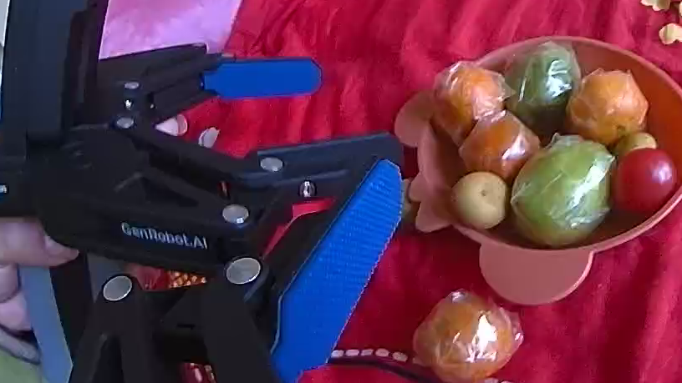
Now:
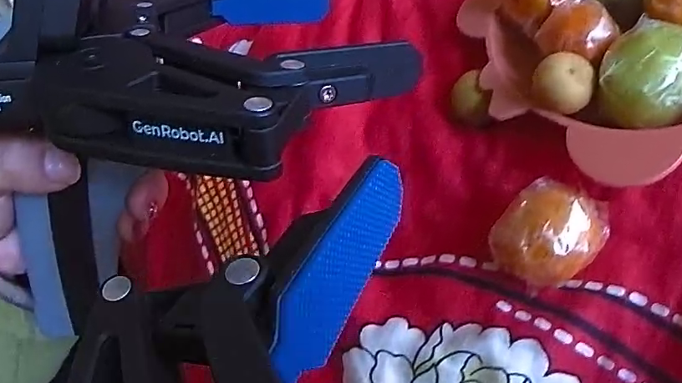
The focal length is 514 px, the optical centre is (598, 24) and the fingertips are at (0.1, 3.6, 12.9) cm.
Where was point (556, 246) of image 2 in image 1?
[465, 354]
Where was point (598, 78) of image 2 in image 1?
[509, 198]
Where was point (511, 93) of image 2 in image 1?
[436, 206]
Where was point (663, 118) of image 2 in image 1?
[570, 238]
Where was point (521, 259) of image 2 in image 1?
[437, 363]
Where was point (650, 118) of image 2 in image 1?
[558, 237]
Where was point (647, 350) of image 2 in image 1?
out of view
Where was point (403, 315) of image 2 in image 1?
out of view
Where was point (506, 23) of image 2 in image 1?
[438, 132]
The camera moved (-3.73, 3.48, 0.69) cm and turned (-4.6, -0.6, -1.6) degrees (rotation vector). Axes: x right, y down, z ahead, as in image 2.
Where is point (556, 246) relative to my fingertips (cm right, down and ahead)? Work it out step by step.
Match in image 1: (465, 354)
Lens distortion: too large to triangulate
Estimated depth ≈ 16.3 cm
Right of the camera ≈ -1.5 cm
Down from the camera ≈ 7.6 cm
From the fingertips = (right, down, depth) - fingertips = (-1.5, 7.6, 16.3) - (0.1, 3.6, 12.9) = (-1.6, 4.0, 3.4) cm
Between the fingers? no
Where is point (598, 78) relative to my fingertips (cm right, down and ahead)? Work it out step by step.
Match in image 1: (509, 198)
Lens distortion: small
Without the rotation = (509, 198) rotated by (4.6, 0.6, 1.6) degrees = (512, 150)
Parallax in x = 512 - 598 = -86 px
Pixels from centre = 512 - 598 = -86 px
Depth = (focal length * move right - pixels from centre * move ahead) / parallax = (514 * (-3.73) - (-86) * 0.69) / (-86) = (-1917.22 - (-59.34)) / (-86) = -1857.88 / (-86) = 21.6 cm
Right of the camera = (x - centre x) * depth / focal length = (598 - 598) * 21.6 / 514 = 0.0 cm
Down from the camera = (y - centre y) * depth / focal length = (78 - 24) * 21.6 / 514 = 2.3 cm
From the fingertips = (right, down, depth) - fingertips = (0.0, 2.3, 21.6) - (0.1, 3.6, 12.9) = (-0.1, -1.3, 8.7) cm
Between the fingers? no
